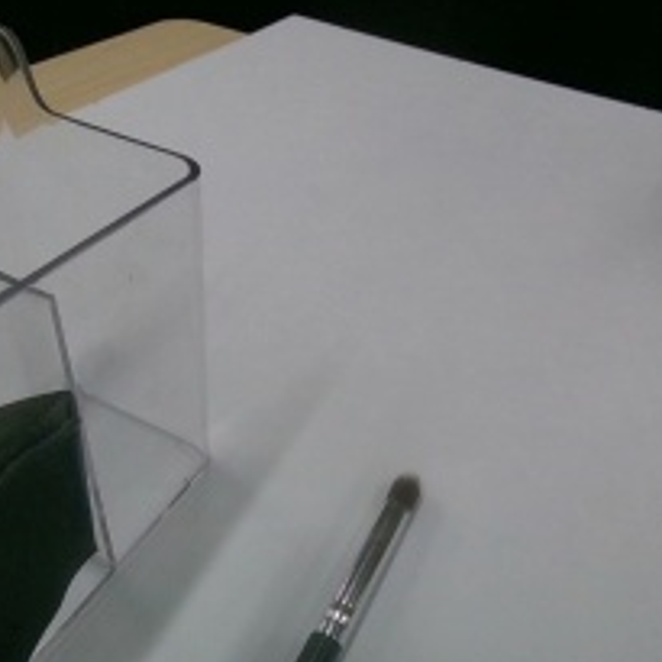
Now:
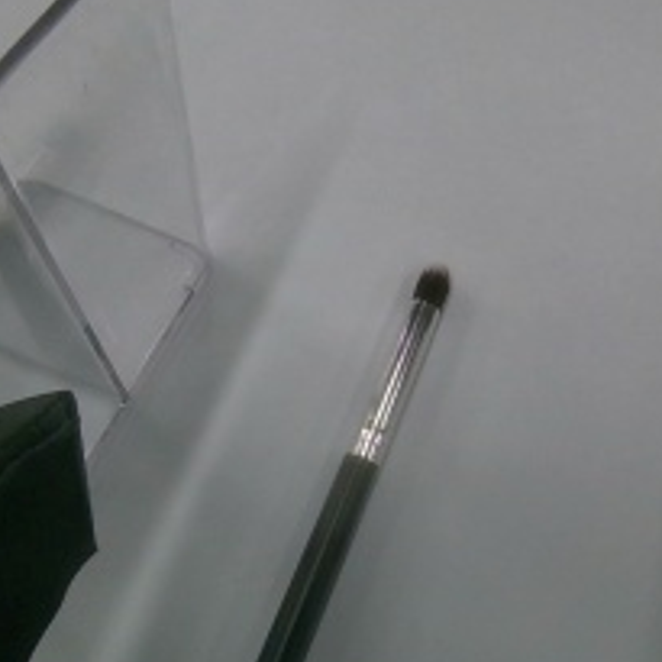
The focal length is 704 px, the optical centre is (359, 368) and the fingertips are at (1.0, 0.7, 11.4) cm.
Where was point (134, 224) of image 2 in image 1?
[149, 427]
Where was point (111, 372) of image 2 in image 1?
[105, 536]
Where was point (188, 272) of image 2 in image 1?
[188, 468]
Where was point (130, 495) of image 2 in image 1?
out of view
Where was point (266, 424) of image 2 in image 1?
[239, 602]
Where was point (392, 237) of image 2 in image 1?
[370, 450]
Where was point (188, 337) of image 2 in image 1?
[179, 523]
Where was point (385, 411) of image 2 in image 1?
[353, 595]
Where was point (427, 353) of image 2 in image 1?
[397, 547]
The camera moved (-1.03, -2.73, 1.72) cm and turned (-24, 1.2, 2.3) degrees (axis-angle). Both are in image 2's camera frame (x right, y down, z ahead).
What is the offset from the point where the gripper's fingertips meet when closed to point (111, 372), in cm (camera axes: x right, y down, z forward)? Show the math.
Same point in image 1: (105, 536)
Lens distortion: small
With the camera's turn undone = (105, 536) rotated by (24, -1.2, -2.3) degrees = (93, 247)
Parallax in y = 247 − 372 = -125 px
Pixels from centre = 247 − 368 = -121 px
Depth = (focal length × move down − pixels from centre × move ahead) / parallax = (704 × (-2.73) − (-121) × 1.72) / (-125) = (-1921.92 − (-208.12)) / (-125) = -1713.8 / (-125) = 13.7 cm
Right of the camera = (x − centre x) × depth / focal length = (111 − 359) × 13.7 / 704 = -4.8 cm
Down from the camera = (y − centre y) × depth / focal length = (372 − 368) × 13.7 / 704 = 0.1 cm
Offset = (right, down, depth) − fingertips = (-4.8, 0.1, 13.7) − (1.0, 0.7, 11.4) = (-5.8, -0.6, 2.3) cm
Would closing now pinch that exact spot? no
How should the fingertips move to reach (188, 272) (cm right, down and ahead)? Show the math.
Same point in image 1: (188, 468)
Lens distortion: small
With the camera's turn undone = (188, 468) rotated by (24, -1.2, -2.3) degrees = (165, 175)
Parallax in y = 175 − 272 = -97 px
Pixels from centre = 175 − 368 = -193 px
Depth = (focal length × move down − pixels from centre × move ahead) / parallax = (704 × (-2.73) − (-193) × 1.72) / (-97) = (-1921.92 − (-331.96)) / (-97) = -1589.96 / (-97) = 16.4 cm
Right of the camera = (x − centre x) × depth / focal length = (188 − 359) × 16.4 / 704 = -4.0 cm
Down from the camera = (y − centre y) × depth / focal length = (272 − 368) × 16.4 / 704 = -2.2 cm
Offset = (right, down, depth) − fingertips = (-4.0, -2.2, 16.4) − (1.0, 0.7, 11.4) = (-5.0, -2.9, 5.0) cm
Would closing now pinch that exact spot? no
